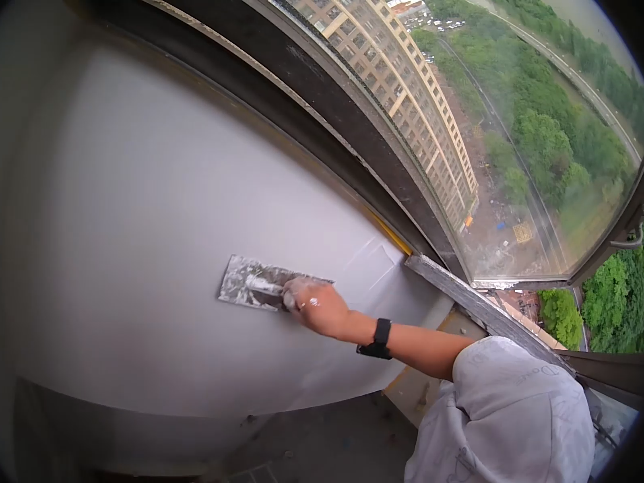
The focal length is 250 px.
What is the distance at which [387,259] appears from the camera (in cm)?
61.7

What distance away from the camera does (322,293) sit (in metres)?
0.390

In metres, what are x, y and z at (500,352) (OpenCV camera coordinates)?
(0.245, 0.147, 0.245)

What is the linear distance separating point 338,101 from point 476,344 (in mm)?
374

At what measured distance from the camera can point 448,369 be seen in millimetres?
332

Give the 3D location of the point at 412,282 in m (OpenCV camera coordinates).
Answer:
(0.296, 0.134, 0.765)

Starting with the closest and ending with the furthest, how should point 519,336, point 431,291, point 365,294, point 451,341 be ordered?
point 451,341 → point 519,336 → point 365,294 → point 431,291

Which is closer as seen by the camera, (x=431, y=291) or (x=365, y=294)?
(x=365, y=294)

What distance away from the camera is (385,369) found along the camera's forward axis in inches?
42.04

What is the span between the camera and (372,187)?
426mm

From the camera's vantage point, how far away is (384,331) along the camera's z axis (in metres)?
0.380

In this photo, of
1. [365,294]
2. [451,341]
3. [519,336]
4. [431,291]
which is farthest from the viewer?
[431,291]

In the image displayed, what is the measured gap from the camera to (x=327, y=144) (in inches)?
13.26

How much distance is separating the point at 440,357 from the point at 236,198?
0.402m

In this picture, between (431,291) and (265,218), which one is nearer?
(265,218)

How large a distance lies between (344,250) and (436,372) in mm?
301

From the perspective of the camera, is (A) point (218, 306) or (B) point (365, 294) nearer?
(A) point (218, 306)

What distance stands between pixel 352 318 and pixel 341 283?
0.156 meters

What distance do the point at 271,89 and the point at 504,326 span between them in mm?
609

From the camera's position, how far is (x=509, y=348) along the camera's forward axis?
9.65 inches

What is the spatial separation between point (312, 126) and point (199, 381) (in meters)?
0.525

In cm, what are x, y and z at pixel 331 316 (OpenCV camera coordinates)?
(1.7, 11.9, 38.2)

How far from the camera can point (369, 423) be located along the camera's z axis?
165.7 centimetres
